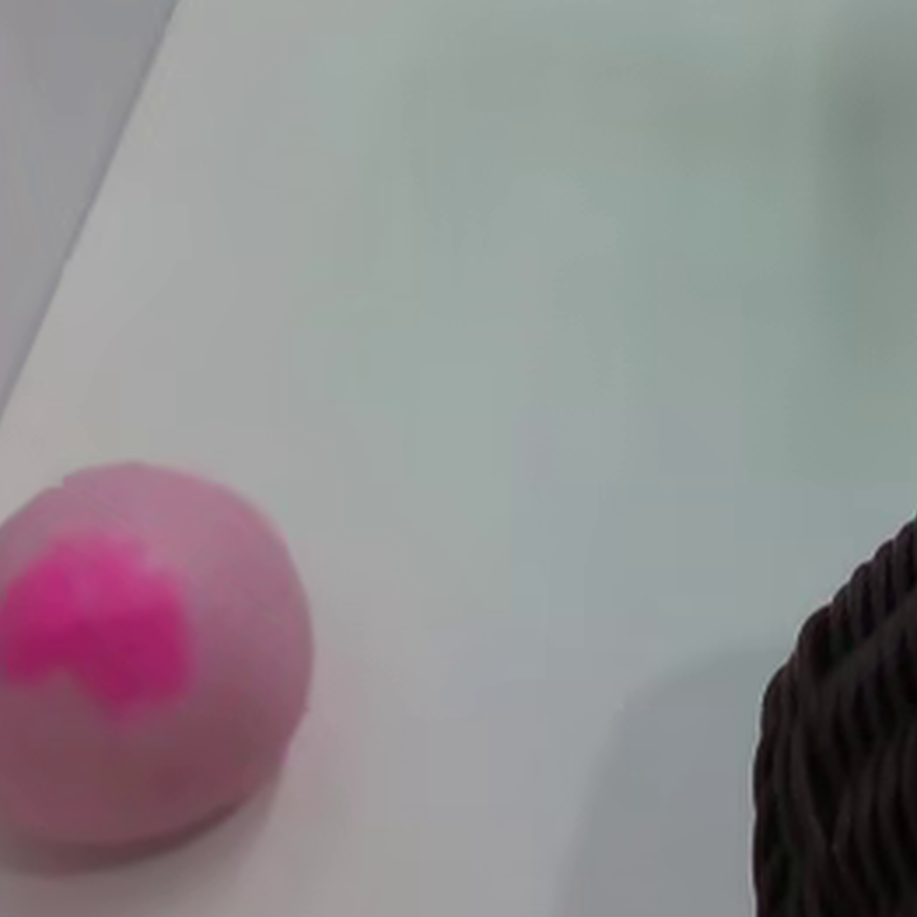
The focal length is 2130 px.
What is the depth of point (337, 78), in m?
0.559
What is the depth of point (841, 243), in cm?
51.5
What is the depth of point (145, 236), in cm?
51.2
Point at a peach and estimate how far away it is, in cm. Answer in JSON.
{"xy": [120, 652], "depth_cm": 35.3}
